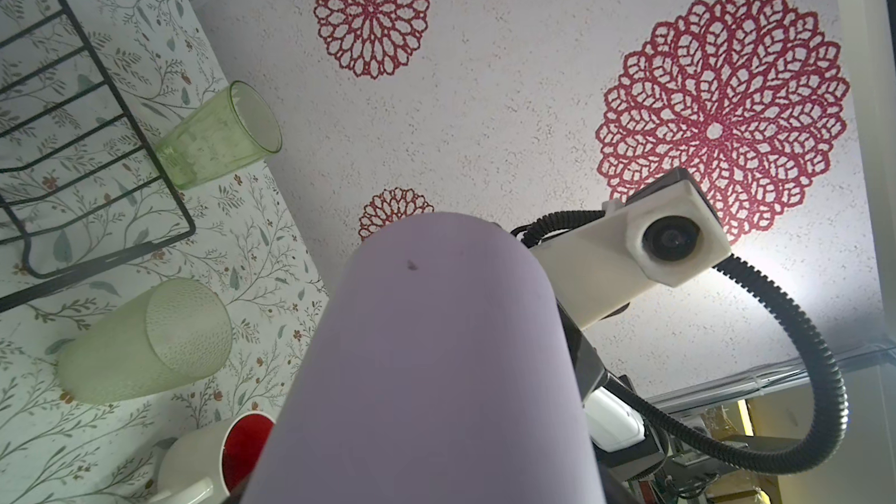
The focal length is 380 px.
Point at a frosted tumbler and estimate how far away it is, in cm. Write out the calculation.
Location: (155, 346)
Edge pixels: (128, 302), (158, 392)
Span in pixels = √((158 − 128)² + (392 − 302)²) = 95 px
True span ≈ 6.8 cm
Distance = focal length × true span ÷ span in pixels = 380 × 6.8 ÷ 95 = 27.2 cm
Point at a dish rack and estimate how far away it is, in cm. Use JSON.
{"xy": [49, 191], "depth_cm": 34.9}
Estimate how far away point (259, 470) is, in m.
0.069
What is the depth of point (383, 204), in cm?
75.6
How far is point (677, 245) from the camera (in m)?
0.170
